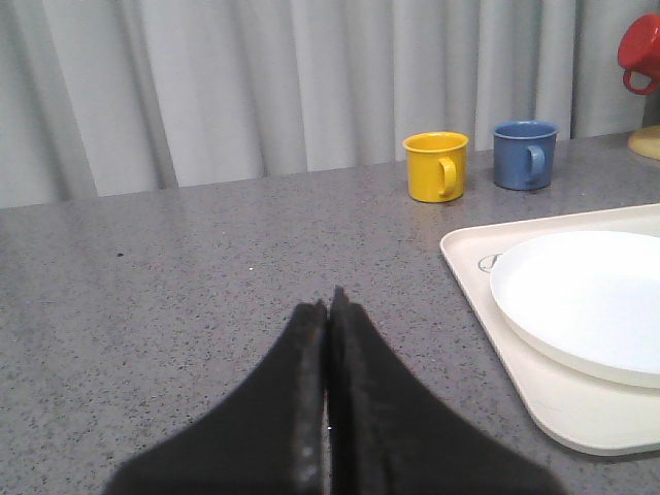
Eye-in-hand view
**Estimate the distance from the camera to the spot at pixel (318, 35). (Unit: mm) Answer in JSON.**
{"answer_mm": 682}

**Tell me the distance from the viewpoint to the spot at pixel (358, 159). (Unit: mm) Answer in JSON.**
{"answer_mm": 770}

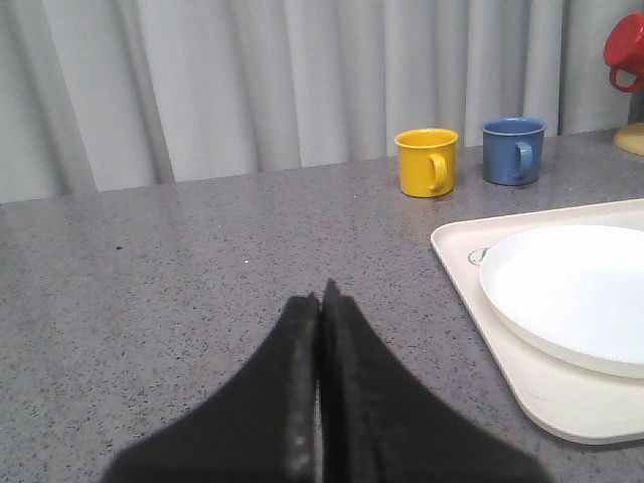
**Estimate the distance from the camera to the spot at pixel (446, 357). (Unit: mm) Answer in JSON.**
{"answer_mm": 347}

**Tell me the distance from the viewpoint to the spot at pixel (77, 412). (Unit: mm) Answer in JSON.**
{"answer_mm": 339}

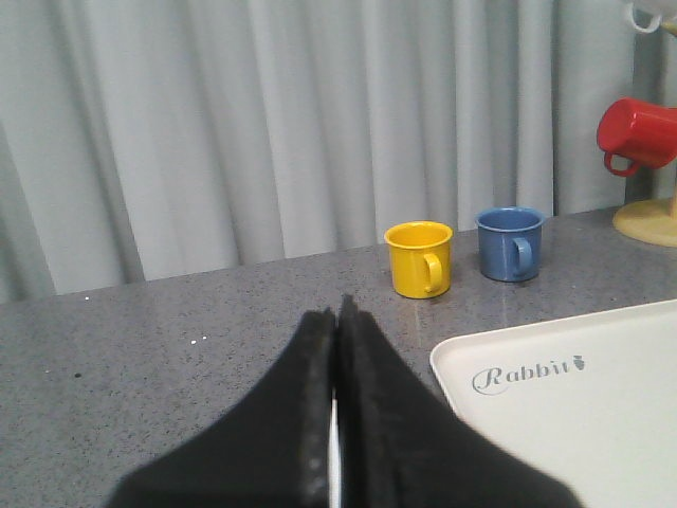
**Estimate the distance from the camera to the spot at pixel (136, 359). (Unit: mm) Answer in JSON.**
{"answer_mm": 539}

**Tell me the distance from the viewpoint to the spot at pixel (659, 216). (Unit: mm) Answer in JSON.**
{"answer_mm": 691}

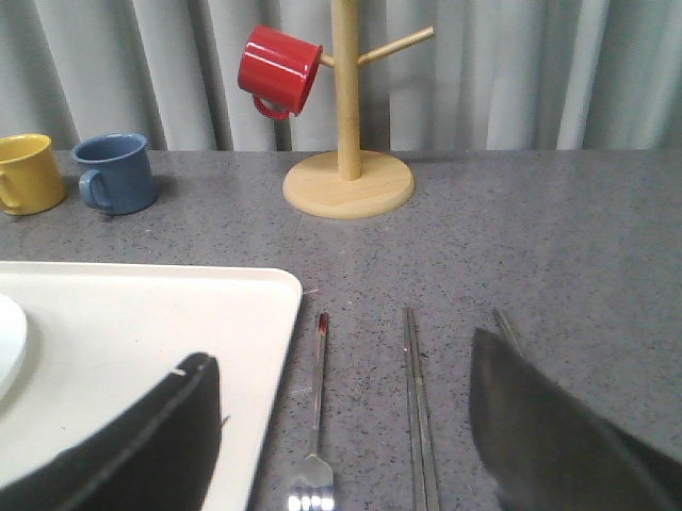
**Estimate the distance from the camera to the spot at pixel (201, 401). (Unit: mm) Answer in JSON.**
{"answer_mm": 102}

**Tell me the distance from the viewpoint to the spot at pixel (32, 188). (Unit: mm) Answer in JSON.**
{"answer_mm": 563}

